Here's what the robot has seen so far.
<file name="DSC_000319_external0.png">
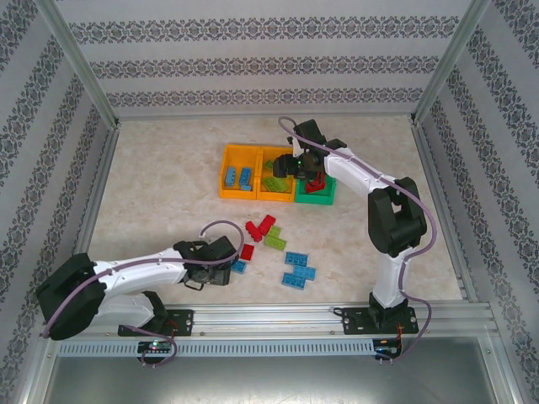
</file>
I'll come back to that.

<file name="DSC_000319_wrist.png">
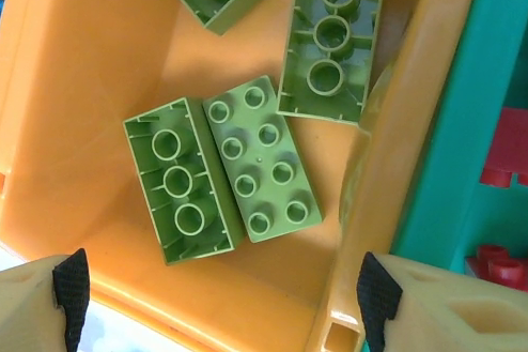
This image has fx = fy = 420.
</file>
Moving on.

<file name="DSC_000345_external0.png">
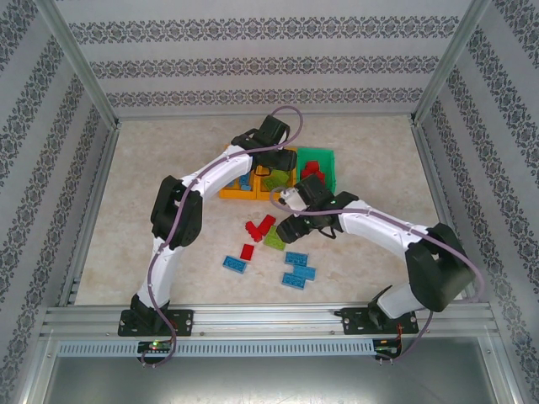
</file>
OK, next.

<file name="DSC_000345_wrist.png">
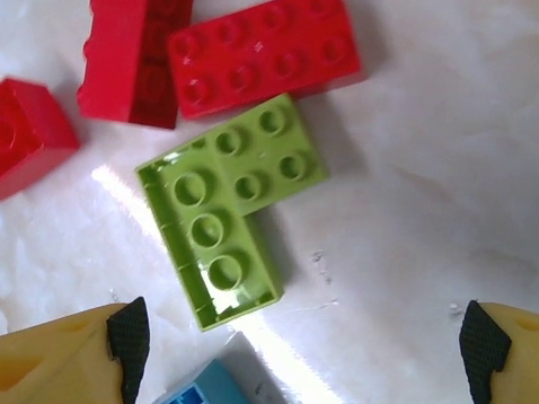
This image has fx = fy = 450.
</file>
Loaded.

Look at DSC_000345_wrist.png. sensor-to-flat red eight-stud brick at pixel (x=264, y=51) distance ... 6 inches
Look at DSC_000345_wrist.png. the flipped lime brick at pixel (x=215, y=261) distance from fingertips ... 3 inches
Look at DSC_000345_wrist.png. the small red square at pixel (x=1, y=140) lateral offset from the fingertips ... left 4 inches
